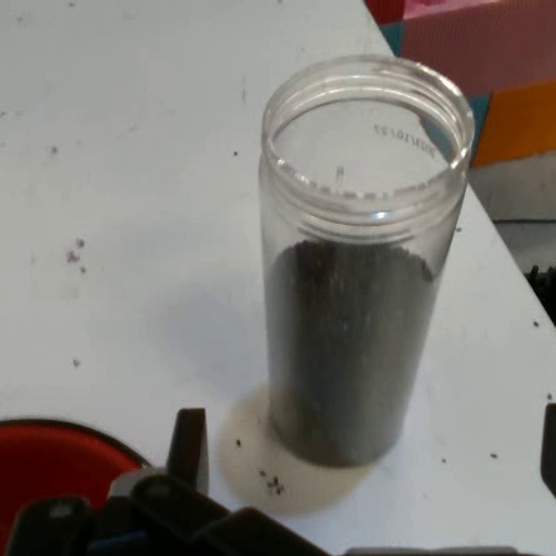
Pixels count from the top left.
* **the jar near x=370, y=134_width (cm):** 5.8
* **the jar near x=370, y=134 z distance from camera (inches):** 9.4
